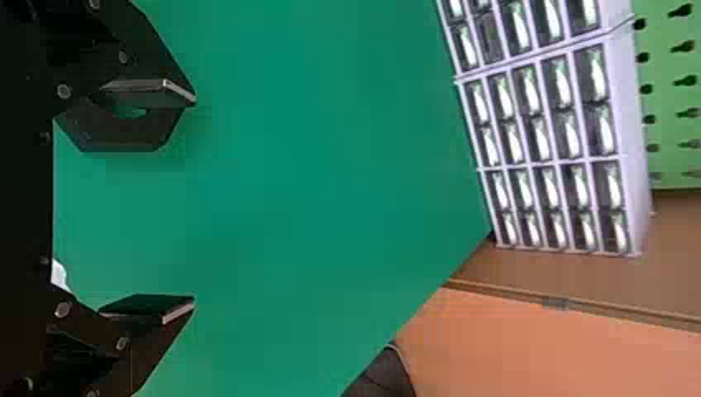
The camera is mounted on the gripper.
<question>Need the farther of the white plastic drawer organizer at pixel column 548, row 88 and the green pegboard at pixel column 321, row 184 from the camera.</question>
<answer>I think the white plastic drawer organizer.</answer>
